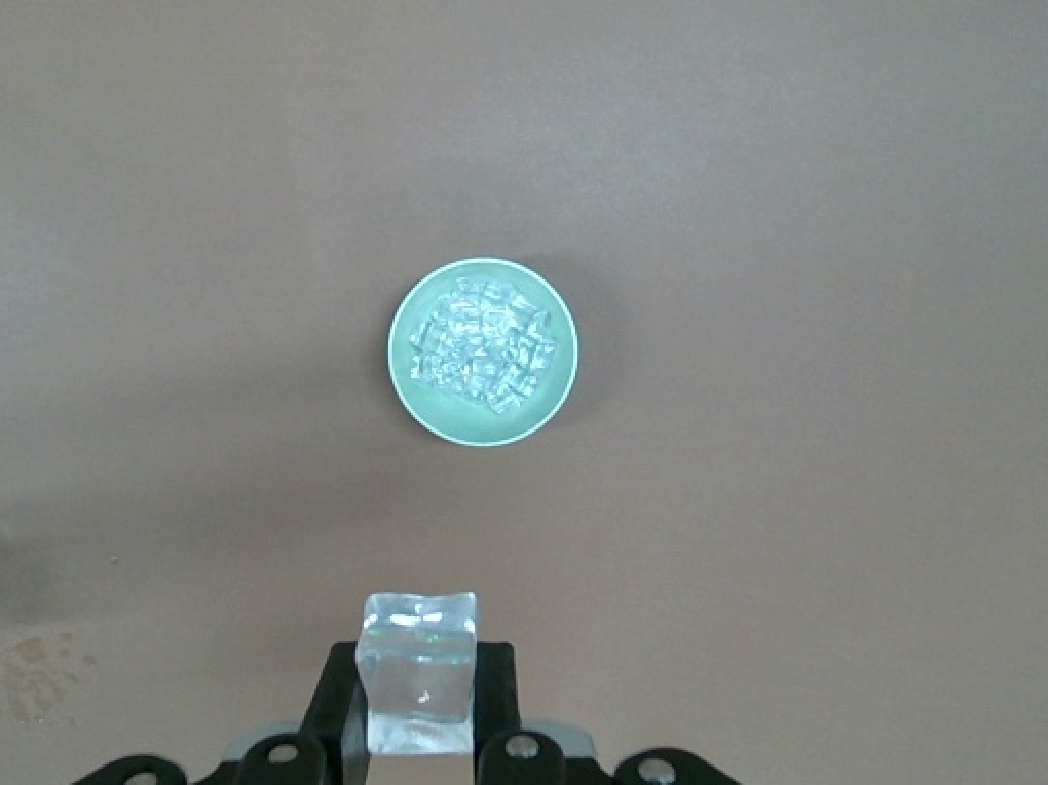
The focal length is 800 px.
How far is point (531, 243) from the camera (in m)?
0.597
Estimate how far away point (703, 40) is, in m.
0.566
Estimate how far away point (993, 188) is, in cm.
58.3
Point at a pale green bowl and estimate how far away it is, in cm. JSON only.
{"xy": [442, 414], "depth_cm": 59.3}
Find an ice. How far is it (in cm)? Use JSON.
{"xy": [416, 652], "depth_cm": 14.8}
